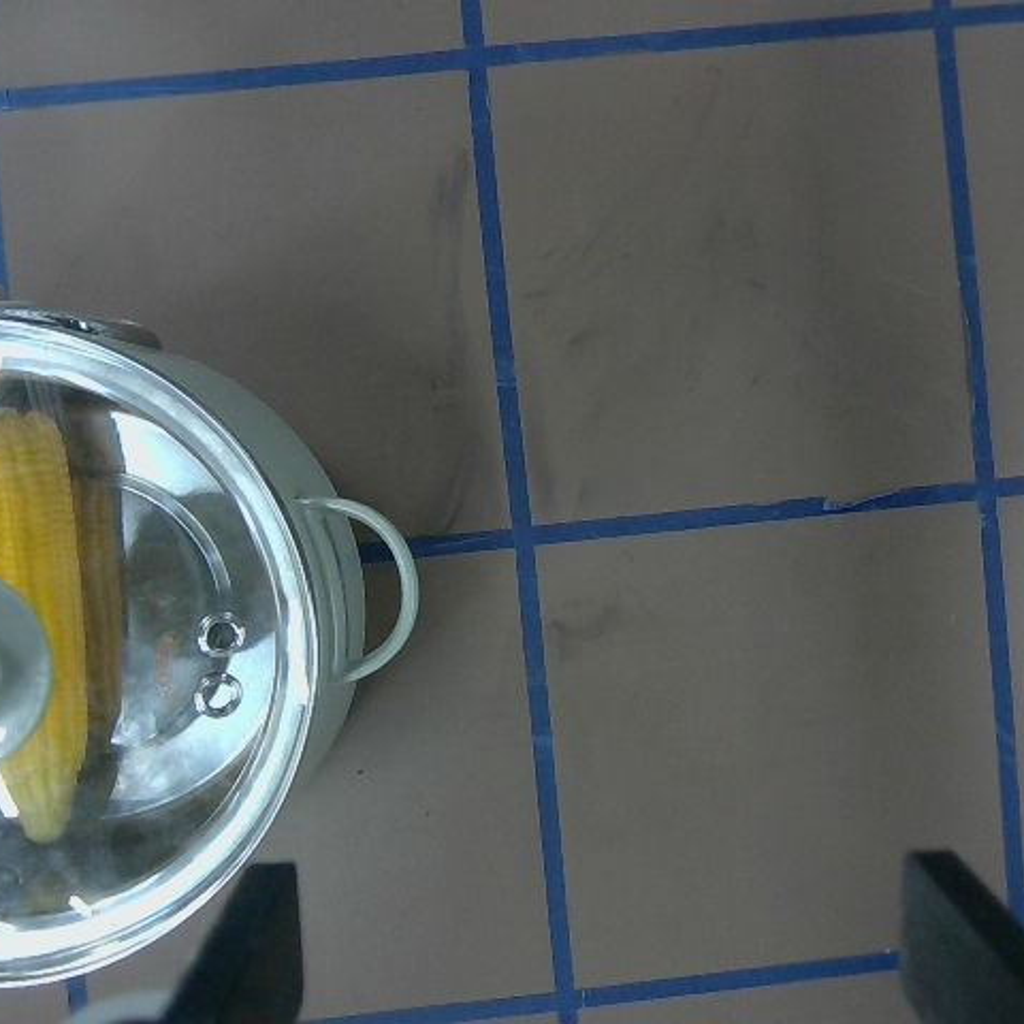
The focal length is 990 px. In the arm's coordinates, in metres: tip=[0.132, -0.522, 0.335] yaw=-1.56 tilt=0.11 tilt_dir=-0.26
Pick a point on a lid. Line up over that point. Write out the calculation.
Lid: at (195, 854)
Spot straight below the gripper: (526, 636)
Error right in the image ≈ -0.132 m
Error up in the image ≈ -0.067 m
Image right, in the arm's axes = (cos(yaw), sin(yaw)) = (cos(-1.56), sin(-1.56)) = (0.011, -1.000)
Image up, in the arm's axes = (-sin(yaw), cos(yaw)) = (1.000, 0.011)
Move = error right × image right + error up × image up = -0.132 × (0.011, -1.000) + (-0.067) × (1.000, 0.011) = (-0.068, 0.131) m
New position = tip + move = (0.132, -0.522) + (-0.068, 0.131) = (0.064, -0.391) m
Distance to move = √((-0.068)² + 0.131²) = 0.148 m
Lined up already (within 0.02 m)? 0.148 ≥ 0.02, so no
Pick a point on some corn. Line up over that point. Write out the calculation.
Corn: at (13, 553)
Spot straight below the gripper: (526, 636)
Error right in the image ≈ -0.209 m
Error up in the image ≈ 0.049 m
Image right, in the arm's axes = (cos(yaw), sin(yaw)) = (cos(-1.56), sin(-1.56)) = (0.011, -1.000)
Image up, in the arm's axes = (-sin(yaw), cos(yaw)) = (1.000, 0.011)
Move = error right × image right + error up × image up = -0.209 × (0.011, -1.000) + 0.049 × (1.000, 0.011) = (0.047, 0.210) m
New position = tip + move = (0.132, -0.522) + (0.047, 0.210) = (0.179, -0.312) m
Distance to move = √(0.047² + 0.210²) = 0.215 m
Lined up already (within 0.02 m)? 0.215 ≥ 0.02, so no
